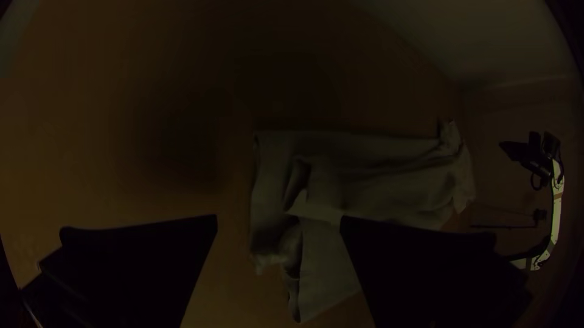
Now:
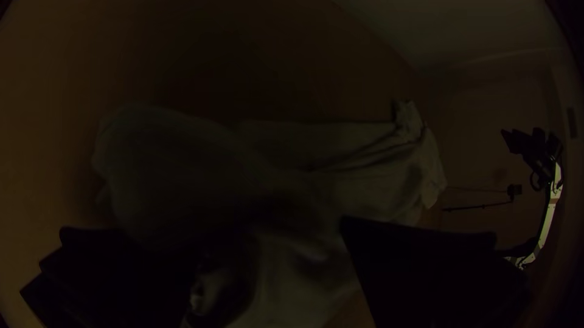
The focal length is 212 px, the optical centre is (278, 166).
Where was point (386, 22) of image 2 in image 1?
[435, 54]
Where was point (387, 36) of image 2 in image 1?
[435, 67]
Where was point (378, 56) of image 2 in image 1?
[428, 89]
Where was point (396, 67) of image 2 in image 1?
[441, 97]
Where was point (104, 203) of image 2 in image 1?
[299, 176]
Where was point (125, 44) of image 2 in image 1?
[298, 83]
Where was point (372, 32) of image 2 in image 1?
[424, 67]
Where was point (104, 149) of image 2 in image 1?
[300, 147]
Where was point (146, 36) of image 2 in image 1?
[308, 79]
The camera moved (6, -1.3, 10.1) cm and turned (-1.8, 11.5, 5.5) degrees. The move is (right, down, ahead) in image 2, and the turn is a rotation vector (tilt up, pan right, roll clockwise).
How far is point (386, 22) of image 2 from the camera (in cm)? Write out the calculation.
Same point in image 1: (435, 54)
Lens distortion: too large to triangulate
Depth by eye ≈ 40.2 cm
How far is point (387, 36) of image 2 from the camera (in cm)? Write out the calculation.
Same point in image 1: (435, 67)
Lens distortion: too large to triangulate
Depth by eye ≈ 40.3 cm
